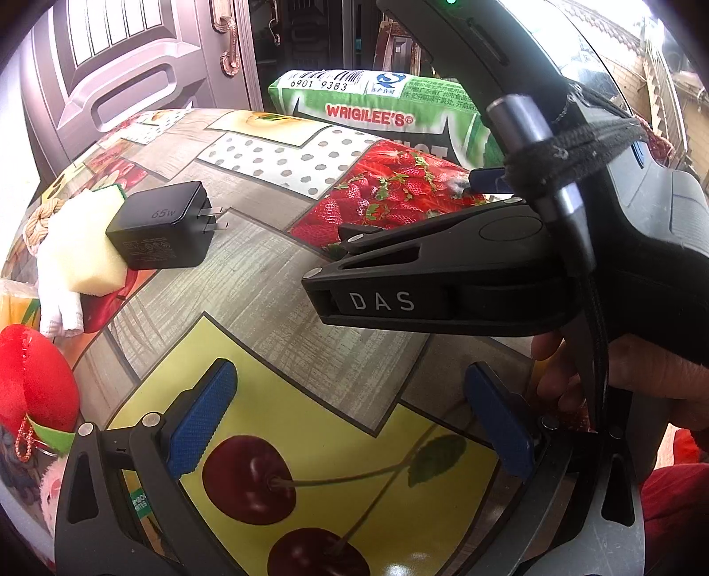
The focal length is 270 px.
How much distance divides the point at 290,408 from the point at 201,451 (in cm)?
4.2

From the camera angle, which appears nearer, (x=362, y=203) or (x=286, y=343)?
(x=286, y=343)

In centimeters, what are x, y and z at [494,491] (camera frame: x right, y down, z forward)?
(5.9, 8.3, 7.8)

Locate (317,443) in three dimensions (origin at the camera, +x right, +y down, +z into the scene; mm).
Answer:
(-13, 60, 94)

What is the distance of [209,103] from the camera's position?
701mm

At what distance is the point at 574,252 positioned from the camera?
3.7 centimetres

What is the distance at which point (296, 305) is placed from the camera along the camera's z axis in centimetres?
13.3

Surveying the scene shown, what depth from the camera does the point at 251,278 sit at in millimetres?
142

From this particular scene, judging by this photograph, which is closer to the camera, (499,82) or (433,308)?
(499,82)

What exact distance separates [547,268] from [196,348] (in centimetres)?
14.0

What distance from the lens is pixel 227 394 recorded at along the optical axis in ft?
0.323

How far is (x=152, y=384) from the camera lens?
0.104 meters

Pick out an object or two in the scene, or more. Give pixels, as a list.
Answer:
- pale yellow sponge (84, 257)
- red plush fruit (31, 376)
- white cloth (57, 305)
- knotted rope toy (40, 221)

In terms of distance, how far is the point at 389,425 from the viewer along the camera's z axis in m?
0.099

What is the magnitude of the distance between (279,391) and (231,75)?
106.5cm

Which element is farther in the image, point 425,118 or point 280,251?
point 425,118

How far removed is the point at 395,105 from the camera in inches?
15.98

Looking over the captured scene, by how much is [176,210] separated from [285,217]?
0.071m
